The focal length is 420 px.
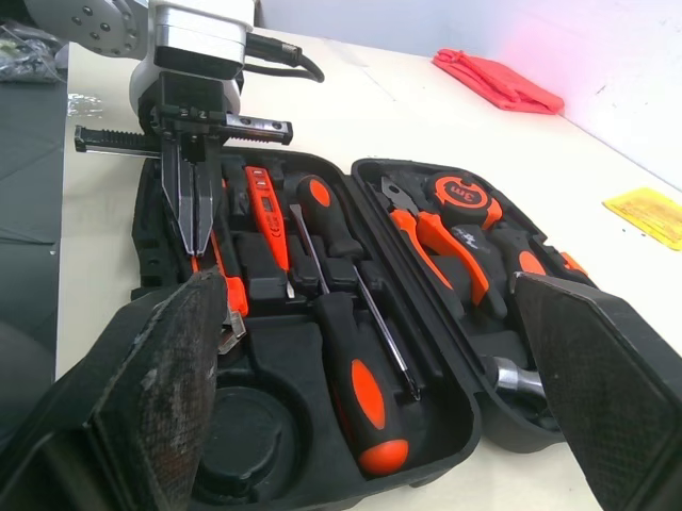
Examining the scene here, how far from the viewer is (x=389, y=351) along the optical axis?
8.39 inches

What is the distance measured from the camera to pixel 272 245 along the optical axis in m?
0.246

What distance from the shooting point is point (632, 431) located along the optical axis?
0.061 meters

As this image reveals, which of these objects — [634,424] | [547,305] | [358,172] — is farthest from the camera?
[358,172]

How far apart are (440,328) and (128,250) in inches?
6.91

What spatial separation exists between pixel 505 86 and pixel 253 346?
2.381ft

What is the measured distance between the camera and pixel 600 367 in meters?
0.068

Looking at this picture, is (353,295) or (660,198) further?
(660,198)

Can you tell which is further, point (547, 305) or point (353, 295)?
point (353, 295)

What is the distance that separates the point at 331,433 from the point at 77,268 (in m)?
0.154

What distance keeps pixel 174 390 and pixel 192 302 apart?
0.054 feet

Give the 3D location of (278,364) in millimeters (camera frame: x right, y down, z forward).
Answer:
(-28, 47, 186)

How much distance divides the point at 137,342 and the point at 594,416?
0.074m

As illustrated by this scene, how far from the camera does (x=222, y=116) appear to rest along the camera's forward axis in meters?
0.235

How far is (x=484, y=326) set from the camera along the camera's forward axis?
25.4 centimetres

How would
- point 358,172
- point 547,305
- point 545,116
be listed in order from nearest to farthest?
point 547,305, point 358,172, point 545,116

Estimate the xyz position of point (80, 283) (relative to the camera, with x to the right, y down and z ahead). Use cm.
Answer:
(-13.1, 1.2, 20.8)

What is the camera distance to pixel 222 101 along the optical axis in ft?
0.785

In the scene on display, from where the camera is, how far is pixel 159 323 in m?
0.066

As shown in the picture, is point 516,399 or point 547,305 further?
point 516,399

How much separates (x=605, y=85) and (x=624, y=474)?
2.887 feet

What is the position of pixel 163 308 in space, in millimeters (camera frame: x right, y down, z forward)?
(-30, 8, 70)

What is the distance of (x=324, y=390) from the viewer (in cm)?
18.3
